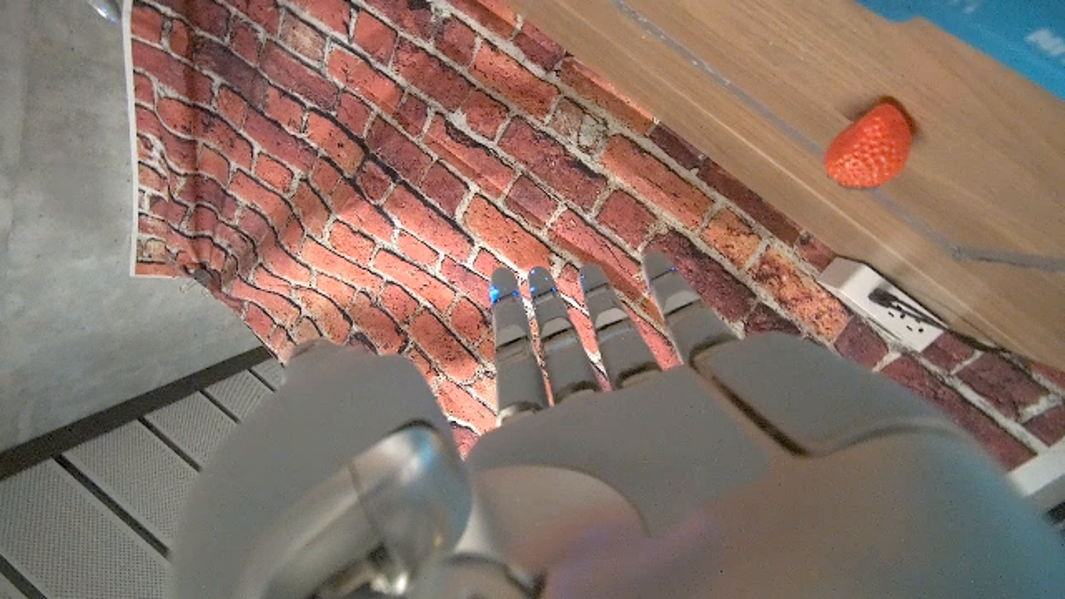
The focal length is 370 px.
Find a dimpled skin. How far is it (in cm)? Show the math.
Position in the image: (867, 145)
Opposite edges: (851, 124), (896, 175)
Size in pixels = sqrt((896 - 851)**2 + (175 - 124)**2) = 68 px
Actual size ~ 4.1 cm
Depth = focal length * actual size / size in pixels = 370 * 4.1 / 68 = 22.3 cm
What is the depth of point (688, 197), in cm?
58.1
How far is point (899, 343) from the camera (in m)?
0.570
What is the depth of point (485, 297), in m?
0.729
